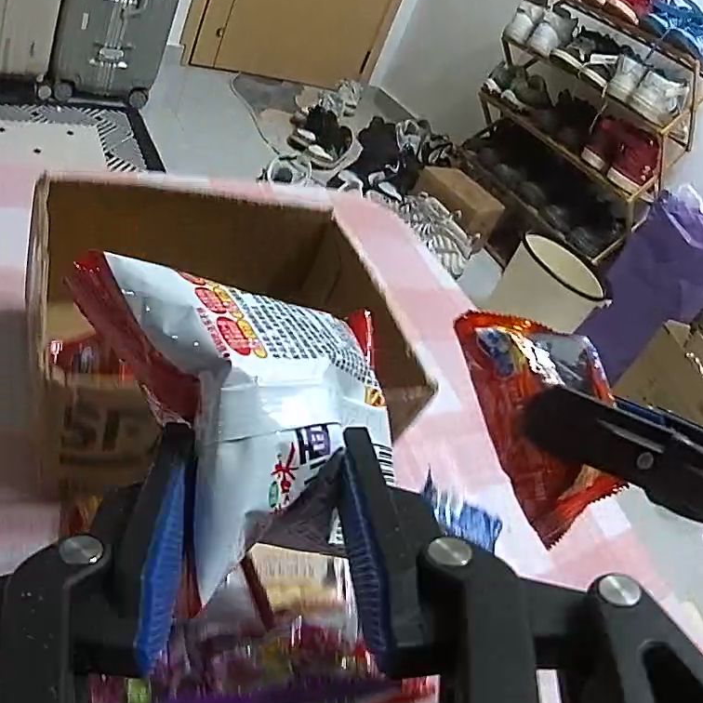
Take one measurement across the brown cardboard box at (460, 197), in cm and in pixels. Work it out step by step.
True size ≈ 36.0 cm
Edges: (425, 168), (495, 227)
Size in pixels = √((495 - 425)² + (227 - 168)²) = 92 px
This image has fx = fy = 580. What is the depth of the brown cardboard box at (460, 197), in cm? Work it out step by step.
Depth = focal length · true size / size in pixels = 580 · 36.0 / 92 = 227.0 cm
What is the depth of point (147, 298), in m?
0.119
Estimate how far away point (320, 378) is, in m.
0.125
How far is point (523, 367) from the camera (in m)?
0.178
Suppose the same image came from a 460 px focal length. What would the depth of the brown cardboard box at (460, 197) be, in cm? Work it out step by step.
Depth = focal length · true size / size in pixels = 460 · 36.0 / 92 = 180.0 cm
